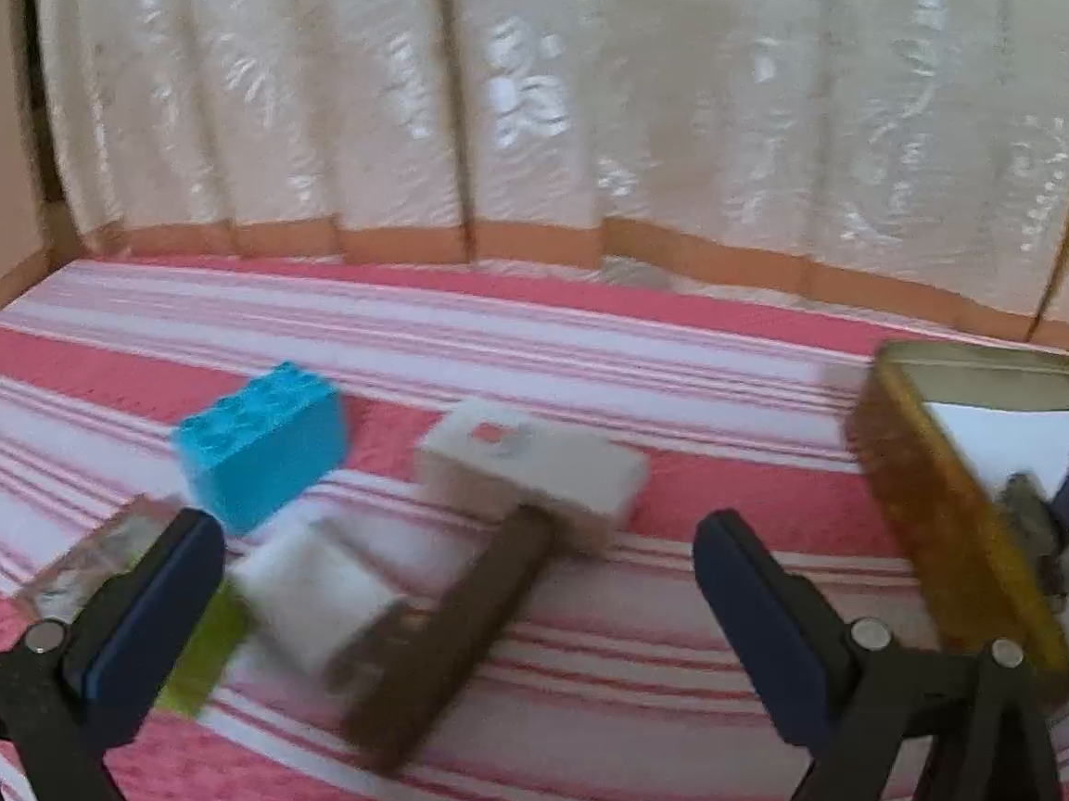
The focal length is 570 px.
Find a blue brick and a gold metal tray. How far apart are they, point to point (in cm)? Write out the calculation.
Blue brick: pixel (248, 453), depth ≈ 19.2 cm
Gold metal tray: pixel (923, 470), depth ≈ 16.8 cm
Difference in the image plane ≈ 26.4 cm
Depth difference = 19.2 - 16.8 = 2.4 cm
Straight-line distance = √(difference in the image plane² + depth difference²) = √(26.4² + 2.4²) = 26.5 cm
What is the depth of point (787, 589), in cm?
7.3
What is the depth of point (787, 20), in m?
0.254
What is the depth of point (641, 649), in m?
0.158
